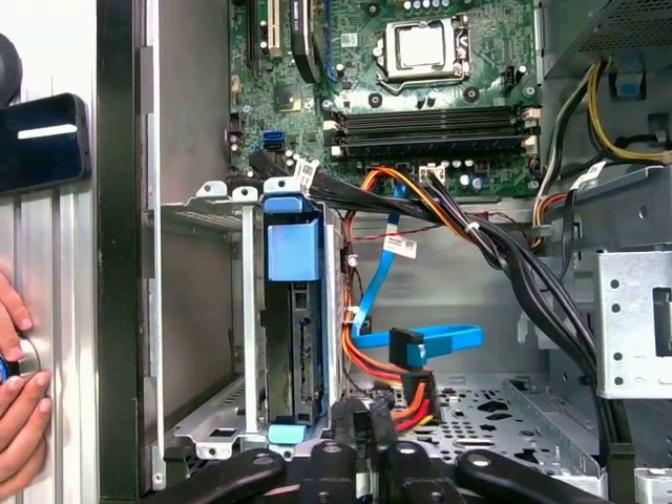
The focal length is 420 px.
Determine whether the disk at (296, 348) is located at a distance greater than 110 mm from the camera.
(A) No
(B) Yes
B
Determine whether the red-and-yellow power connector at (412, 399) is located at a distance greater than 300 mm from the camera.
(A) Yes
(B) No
B
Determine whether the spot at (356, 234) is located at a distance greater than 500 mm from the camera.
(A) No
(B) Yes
A
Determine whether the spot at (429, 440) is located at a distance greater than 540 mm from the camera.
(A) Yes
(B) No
B
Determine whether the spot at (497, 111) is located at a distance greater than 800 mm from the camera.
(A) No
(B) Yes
A
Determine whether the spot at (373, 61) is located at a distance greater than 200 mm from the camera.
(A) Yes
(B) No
A
